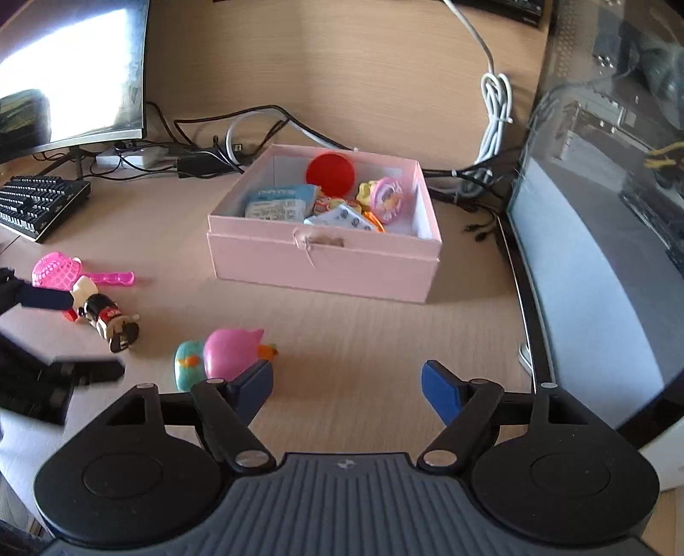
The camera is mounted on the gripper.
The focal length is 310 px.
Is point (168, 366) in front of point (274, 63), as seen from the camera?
Yes
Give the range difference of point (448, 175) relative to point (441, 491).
Around 14.4 inches
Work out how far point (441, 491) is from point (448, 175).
Around 17.1 inches
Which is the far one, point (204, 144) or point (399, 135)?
Point (204, 144)
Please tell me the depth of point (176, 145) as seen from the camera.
Around 19.9 inches
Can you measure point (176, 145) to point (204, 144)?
Around 2.4 inches
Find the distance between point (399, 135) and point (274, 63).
Around 9.0 inches
